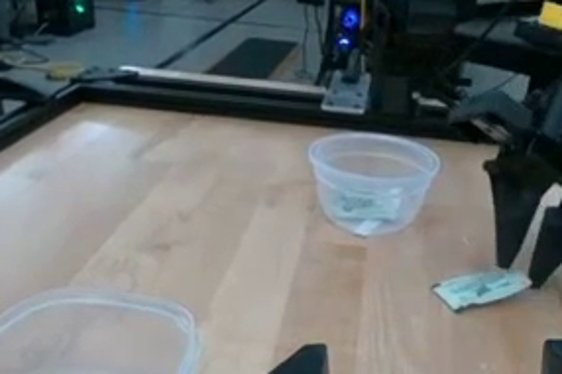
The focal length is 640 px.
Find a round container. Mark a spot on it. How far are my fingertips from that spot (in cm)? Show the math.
Where the fingertips would meet: pixel (432, 362), depth ≈ 11.0 cm
Round container: pixel (360, 203), depth ≈ 50.4 cm
Forward = object depth - fingertip depth = 50.4 - 11.0 = 39.4 cm
Right of the fingertips ≈ -2.0 cm
Down from the fingertips ≈ -5.6 cm
Straight-line distance = √(forward² + right² + down²) = √(39.4² + (-2.0)² + (-5.6)²) = 39.8 cm
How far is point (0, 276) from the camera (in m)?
0.41
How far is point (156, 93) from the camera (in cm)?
74.4
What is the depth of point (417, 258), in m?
0.49
